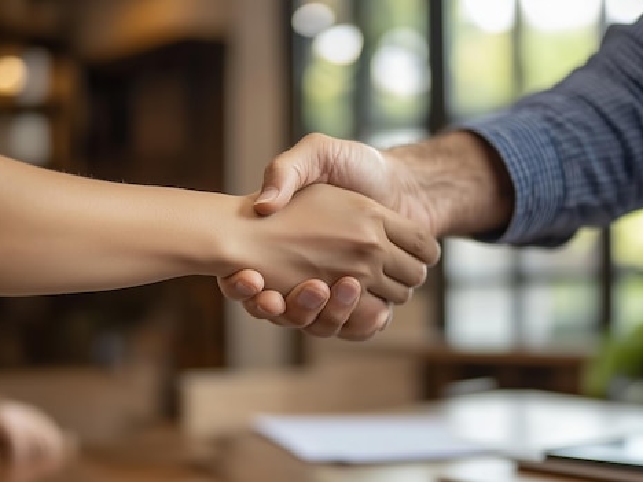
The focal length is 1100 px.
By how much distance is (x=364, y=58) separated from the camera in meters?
5.37

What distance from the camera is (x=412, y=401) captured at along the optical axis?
10.9ft

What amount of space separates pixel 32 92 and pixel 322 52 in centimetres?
152

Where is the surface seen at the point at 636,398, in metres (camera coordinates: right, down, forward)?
(0.84, 0.42, 2.94)

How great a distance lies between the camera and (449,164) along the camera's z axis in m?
1.33

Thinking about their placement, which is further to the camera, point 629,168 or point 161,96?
point 161,96

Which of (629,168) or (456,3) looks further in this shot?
(456,3)

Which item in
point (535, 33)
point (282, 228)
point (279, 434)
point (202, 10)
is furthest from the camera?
point (202, 10)

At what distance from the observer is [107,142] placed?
21.0 feet

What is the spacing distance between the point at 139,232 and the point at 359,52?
450cm

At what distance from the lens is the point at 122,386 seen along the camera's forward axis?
4493mm

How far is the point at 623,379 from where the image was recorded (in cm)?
296

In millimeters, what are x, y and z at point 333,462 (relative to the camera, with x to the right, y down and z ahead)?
(13, 240, 1198)

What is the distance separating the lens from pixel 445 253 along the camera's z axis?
189 inches

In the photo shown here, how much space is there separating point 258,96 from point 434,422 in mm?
4458

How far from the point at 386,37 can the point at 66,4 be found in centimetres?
181

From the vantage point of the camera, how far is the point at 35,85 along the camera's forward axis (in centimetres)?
574

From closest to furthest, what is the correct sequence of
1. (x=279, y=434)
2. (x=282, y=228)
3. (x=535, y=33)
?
(x=282, y=228) → (x=279, y=434) → (x=535, y=33)

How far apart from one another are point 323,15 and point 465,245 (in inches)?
63.0

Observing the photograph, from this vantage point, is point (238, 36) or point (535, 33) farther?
point (238, 36)

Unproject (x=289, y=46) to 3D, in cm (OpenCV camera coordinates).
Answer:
(-17, -101, 574)

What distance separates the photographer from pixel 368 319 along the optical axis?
123 centimetres

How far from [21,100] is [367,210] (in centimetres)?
477
